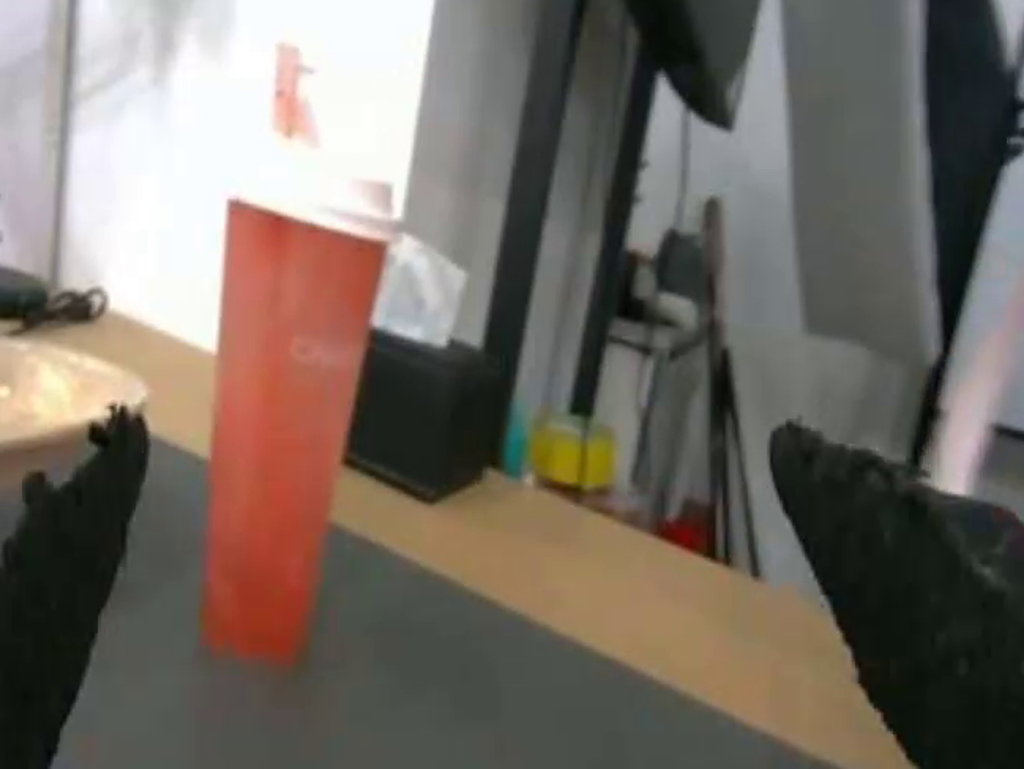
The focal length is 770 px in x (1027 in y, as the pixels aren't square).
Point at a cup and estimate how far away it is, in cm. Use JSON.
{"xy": [308, 236], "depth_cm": 34.2}
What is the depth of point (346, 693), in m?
0.43
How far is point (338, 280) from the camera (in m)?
0.35
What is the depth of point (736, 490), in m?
2.51
